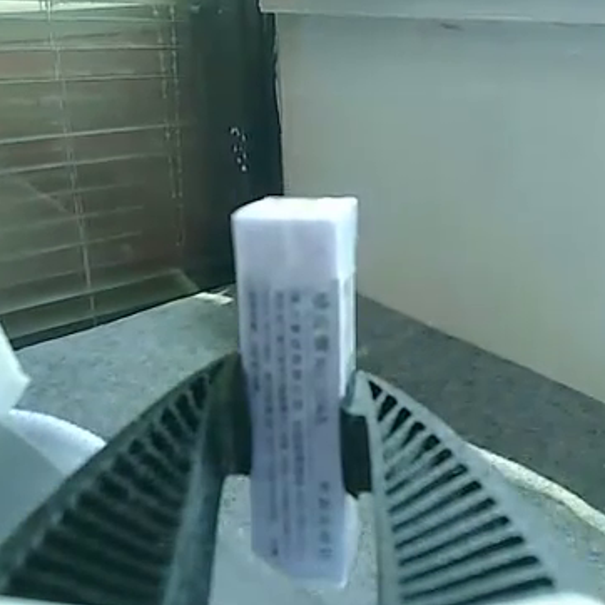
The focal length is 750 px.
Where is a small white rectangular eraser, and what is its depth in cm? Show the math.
Pixel: (298, 375)
Opposite edges: (248, 391), (348, 391)
Apparent size = 348 - 248 = 100 px
True size ≈ 1.6 cm
Distance from the camera = focal length × true size / apparent size = 750 × 1.6 / 100 = 12.0 cm
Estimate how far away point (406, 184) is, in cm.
56.2
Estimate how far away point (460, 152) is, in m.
0.51
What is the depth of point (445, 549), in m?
0.09
